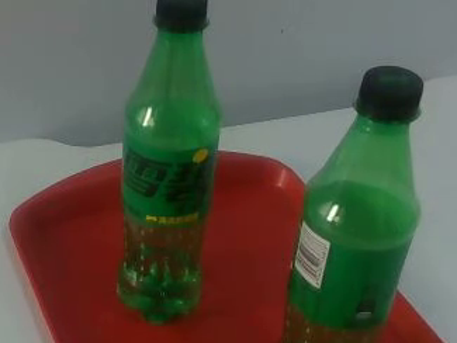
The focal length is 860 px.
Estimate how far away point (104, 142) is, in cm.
83.5
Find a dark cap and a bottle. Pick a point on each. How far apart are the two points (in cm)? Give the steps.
Dark cap: pixel (180, 11), depth ≈ 47.9 cm
Bottle: pixel (362, 207), depth ≈ 44.7 cm
Difference across the image ≈ 14.3 cm
Depth difference = 47.9 - 44.7 = 3.2 cm
Distance = √(difference across the image² + depth difference²) = √(14.3² + 3.2²) = 14.7 cm
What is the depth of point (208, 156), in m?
0.533
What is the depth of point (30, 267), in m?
0.653
